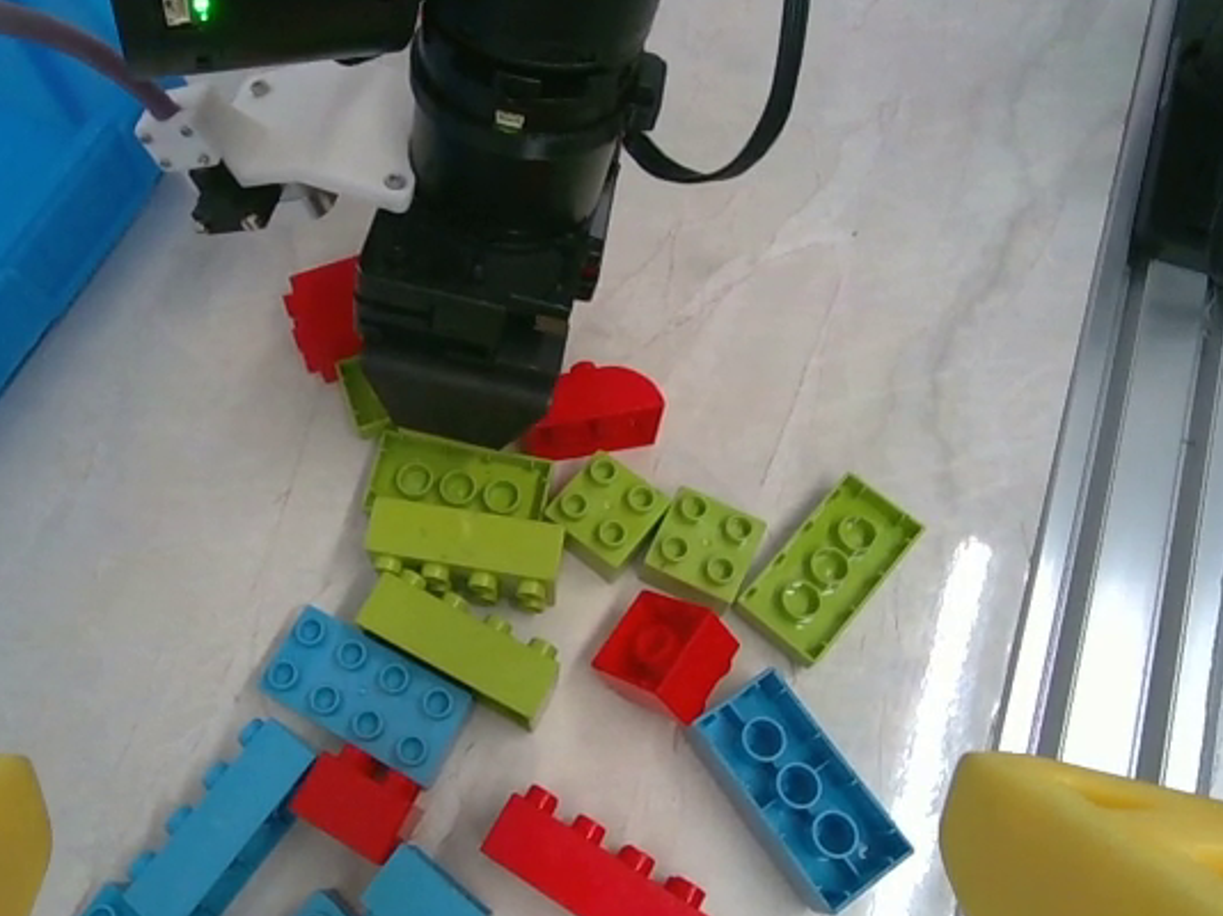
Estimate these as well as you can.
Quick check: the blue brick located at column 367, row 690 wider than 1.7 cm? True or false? True
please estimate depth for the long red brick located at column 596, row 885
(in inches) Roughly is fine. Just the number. 10
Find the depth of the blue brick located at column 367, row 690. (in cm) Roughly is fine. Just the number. 29
